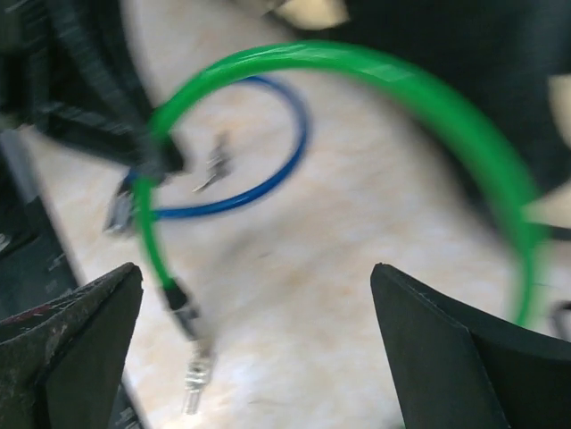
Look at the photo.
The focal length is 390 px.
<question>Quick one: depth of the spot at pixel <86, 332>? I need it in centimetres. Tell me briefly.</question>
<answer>9.7 centimetres from the camera.</answer>
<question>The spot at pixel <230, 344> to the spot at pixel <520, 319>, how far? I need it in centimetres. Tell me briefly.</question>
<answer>It comes to 22.7 centimetres.</answer>
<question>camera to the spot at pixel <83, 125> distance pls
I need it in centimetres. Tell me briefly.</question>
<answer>That's 21.5 centimetres.</answer>
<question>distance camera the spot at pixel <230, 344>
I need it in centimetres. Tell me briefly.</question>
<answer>The camera is 34.2 centimetres from the spot at pixel <230, 344>.</answer>
